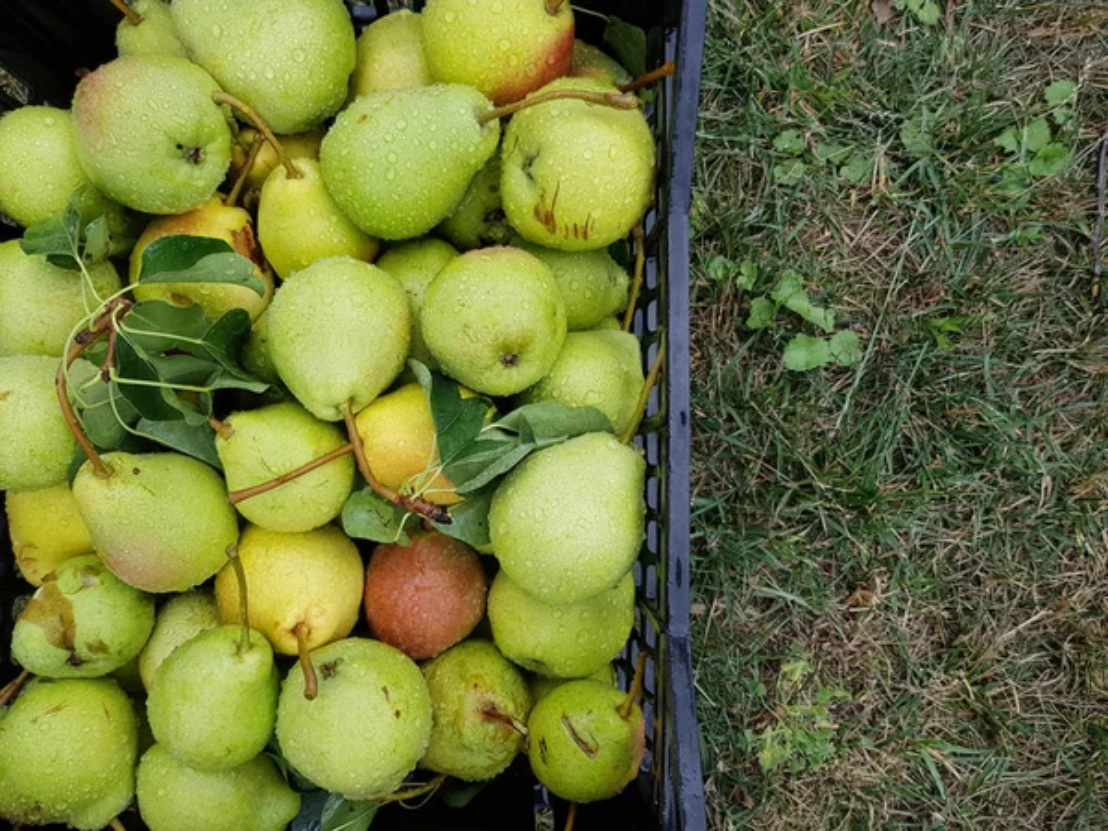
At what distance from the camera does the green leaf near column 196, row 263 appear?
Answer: 63.3 cm.
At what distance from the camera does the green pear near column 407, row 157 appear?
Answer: 65.6 cm.
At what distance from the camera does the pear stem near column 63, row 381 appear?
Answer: 61.8 cm.
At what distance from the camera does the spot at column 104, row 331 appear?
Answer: 64.3 cm.
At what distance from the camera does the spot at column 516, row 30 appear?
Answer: 66.8 cm.
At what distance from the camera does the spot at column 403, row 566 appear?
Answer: 69.2 cm.
